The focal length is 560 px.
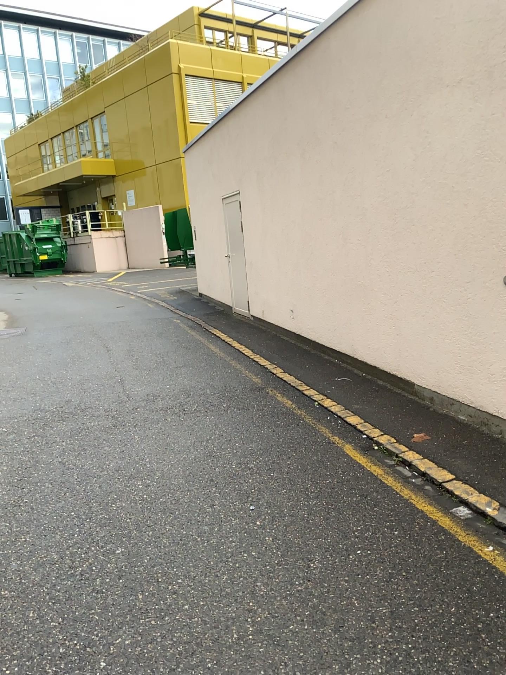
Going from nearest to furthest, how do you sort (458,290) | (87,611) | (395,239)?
(87,611) < (458,290) < (395,239)

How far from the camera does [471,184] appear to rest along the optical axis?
3869 mm

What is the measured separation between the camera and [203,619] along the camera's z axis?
2.36 meters

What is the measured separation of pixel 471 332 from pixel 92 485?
288 cm

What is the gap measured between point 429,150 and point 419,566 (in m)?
3.03

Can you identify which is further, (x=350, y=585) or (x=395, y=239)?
(x=395, y=239)

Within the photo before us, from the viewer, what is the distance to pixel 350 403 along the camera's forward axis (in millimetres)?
4965

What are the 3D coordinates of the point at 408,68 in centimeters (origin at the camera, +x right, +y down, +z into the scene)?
(124, -206, 442)

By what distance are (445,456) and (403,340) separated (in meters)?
1.43

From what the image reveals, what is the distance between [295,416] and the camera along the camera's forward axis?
4734 mm

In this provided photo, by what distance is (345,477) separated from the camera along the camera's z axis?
3633 mm

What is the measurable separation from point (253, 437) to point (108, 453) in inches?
43.4

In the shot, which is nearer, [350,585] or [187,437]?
[350,585]

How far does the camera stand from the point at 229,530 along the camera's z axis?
3.05 m

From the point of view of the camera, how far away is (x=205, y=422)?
4.72m

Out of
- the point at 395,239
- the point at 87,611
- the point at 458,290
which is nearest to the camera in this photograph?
the point at 87,611

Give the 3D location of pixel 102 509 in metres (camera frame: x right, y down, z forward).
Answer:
(-0.89, 1.07, 3.35)

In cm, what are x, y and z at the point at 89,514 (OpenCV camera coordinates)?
(-95, 108, 329)

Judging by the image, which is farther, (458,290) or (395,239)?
(395,239)

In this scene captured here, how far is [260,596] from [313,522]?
27.2 inches

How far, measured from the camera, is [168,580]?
2.63m

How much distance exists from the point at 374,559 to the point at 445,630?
1.71ft

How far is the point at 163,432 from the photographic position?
454 cm
